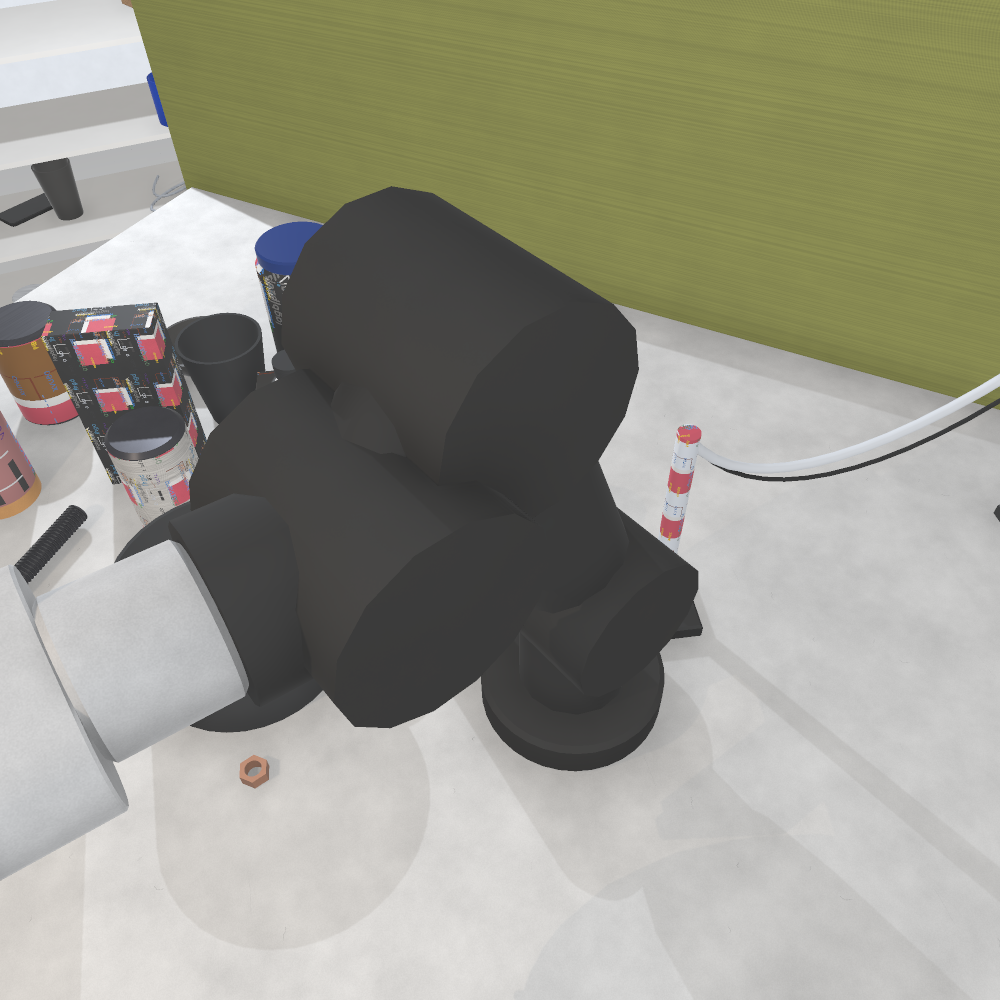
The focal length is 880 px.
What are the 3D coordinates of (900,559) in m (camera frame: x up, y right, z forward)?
(-0.053, 0.357, 0.780)

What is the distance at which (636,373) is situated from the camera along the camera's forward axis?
0.376 metres

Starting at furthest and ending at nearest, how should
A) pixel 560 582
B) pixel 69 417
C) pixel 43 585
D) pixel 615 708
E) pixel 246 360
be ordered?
pixel 69 417 → pixel 246 360 → pixel 43 585 → pixel 615 708 → pixel 560 582

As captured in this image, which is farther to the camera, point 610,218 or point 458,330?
point 610,218

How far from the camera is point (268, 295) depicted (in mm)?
893

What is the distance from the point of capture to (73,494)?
2.798ft

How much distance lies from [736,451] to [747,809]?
37.3 centimetres

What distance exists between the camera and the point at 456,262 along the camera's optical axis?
339mm

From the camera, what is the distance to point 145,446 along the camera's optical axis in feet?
2.359

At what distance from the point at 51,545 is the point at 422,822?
1.395 feet

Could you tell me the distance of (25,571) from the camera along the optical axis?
762mm

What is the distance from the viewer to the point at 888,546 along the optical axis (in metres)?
0.791

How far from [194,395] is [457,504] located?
0.714 meters

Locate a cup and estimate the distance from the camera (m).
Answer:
[218,346], 0.912 m

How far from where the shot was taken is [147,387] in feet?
2.563

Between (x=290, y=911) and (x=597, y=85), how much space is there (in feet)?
2.605

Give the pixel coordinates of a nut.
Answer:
(249, 766)

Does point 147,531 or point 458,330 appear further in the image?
point 147,531

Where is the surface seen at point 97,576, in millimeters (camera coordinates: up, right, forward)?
(-28, -149, 323)
